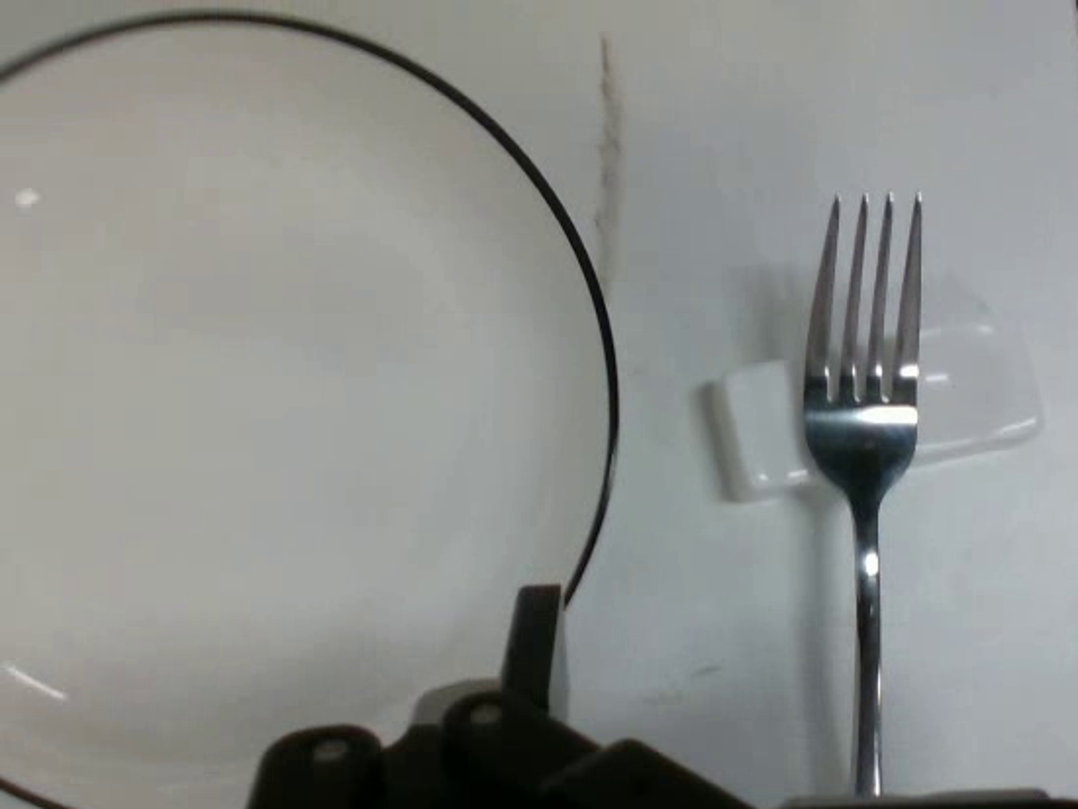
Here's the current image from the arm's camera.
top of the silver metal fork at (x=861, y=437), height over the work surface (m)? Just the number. 0.015
